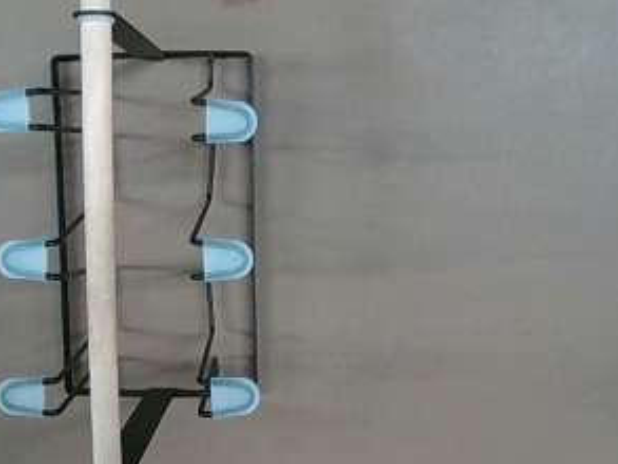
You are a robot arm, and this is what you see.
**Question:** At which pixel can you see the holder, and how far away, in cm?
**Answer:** (x=140, y=258), 54.9 cm

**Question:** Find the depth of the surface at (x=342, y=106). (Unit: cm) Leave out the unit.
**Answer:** 54.3

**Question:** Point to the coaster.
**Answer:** No coaster in view

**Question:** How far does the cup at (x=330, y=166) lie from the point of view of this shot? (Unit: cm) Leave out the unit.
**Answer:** No cup in view

